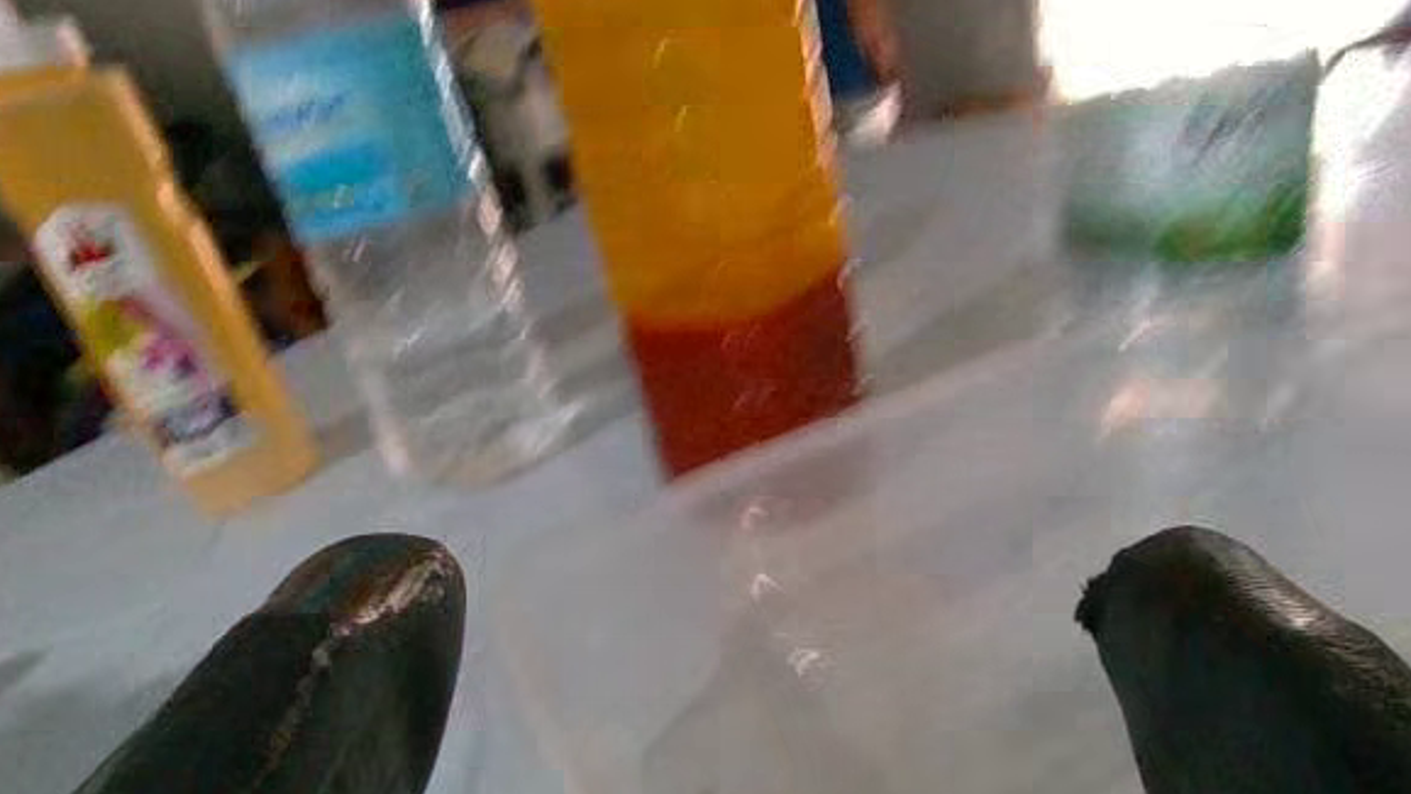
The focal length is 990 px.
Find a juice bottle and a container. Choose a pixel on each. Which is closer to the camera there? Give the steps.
Juice bottle: pixel (706, 191), depth ~ 23.0 cm
Container: pixel (840, 753), depth ~ 18.3 cm
Comparison: 18.3 < 23.0
Closer: container
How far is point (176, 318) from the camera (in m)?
0.338
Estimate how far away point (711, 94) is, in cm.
22.0
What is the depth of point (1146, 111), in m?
0.236
